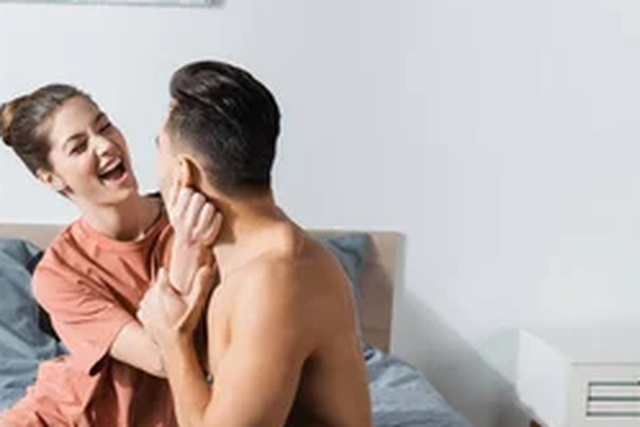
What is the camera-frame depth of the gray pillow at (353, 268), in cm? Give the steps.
Opposite edges: (313, 235), (362, 333)
True size across the view ≈ 24.3 cm
Size in pixels = √((362 - 313)² + (333 - 235)²) = 110 px
Focal length ≈ 1960 px
Depth = focal length · true size / size in pixels = 1960 · 24.3 / 110 = 433.0 cm
